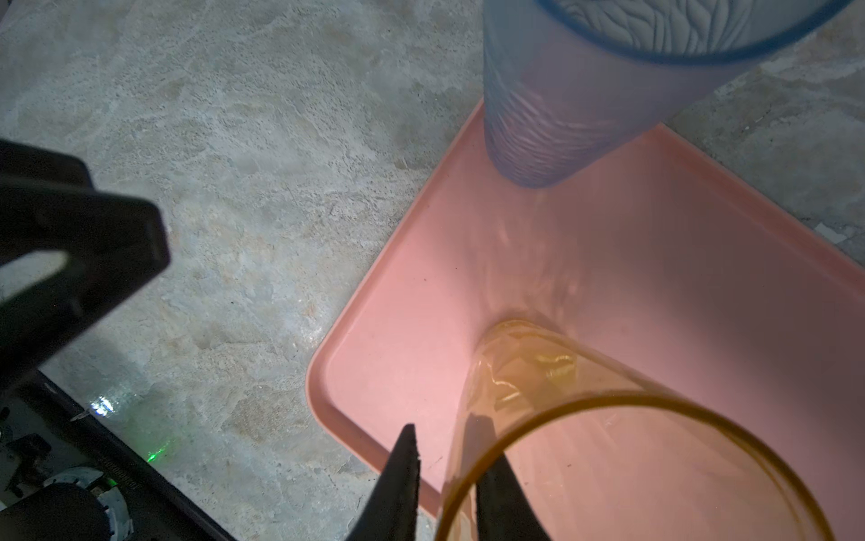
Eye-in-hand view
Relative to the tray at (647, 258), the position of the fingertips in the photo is lower.
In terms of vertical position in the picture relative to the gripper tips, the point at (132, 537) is further down.
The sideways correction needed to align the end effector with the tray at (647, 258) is 13.4 cm to the right.
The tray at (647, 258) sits 19.7 cm from the camera.
